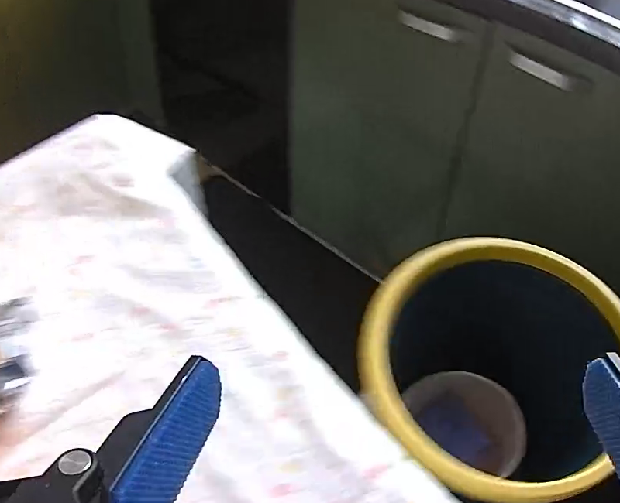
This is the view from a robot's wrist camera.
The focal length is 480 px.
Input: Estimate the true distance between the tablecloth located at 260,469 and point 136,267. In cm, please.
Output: About 16.2 cm, straight-line.
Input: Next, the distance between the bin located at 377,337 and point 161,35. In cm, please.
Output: Just about 120.6 cm.
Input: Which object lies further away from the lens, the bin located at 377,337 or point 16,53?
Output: Point 16,53, I'd say.
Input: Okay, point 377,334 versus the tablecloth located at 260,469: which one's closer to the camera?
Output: It looks like the tablecloth located at 260,469 is nearer.
